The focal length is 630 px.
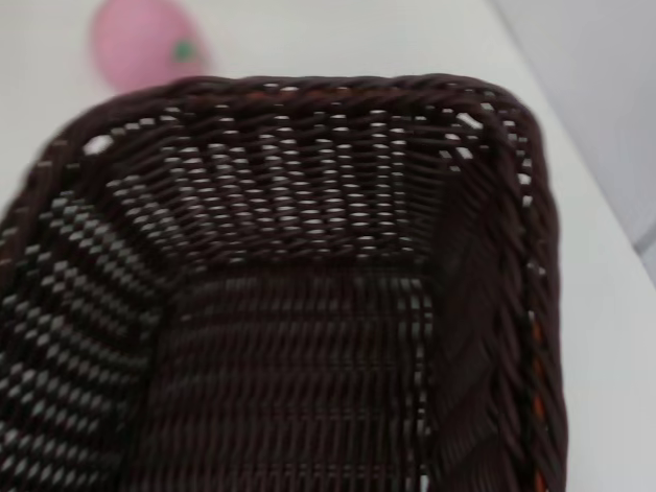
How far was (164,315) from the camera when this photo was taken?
0.37 metres

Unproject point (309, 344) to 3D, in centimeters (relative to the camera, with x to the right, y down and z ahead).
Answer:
(-1.0, 5.6, 35.7)

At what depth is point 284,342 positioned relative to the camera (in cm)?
35.7

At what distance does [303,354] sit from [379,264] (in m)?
0.07

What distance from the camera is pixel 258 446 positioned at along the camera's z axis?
0.33m

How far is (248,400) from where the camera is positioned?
33.9 cm

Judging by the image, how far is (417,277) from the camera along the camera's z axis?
14.73 inches

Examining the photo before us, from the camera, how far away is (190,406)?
0.34 meters

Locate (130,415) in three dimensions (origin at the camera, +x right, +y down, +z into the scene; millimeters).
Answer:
(-106, 91, 342)

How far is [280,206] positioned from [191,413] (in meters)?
0.12

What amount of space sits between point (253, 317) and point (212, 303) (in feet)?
0.09

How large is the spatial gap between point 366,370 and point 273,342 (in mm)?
55

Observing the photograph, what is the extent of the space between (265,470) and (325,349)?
7.1 cm

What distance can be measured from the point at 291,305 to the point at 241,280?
0.113ft

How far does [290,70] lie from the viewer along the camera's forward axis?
450mm

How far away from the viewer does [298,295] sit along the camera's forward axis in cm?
37.4

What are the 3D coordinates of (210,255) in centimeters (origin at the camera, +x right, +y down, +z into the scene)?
(-6.9, 0.6, 37.5)

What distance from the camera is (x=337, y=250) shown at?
376 mm
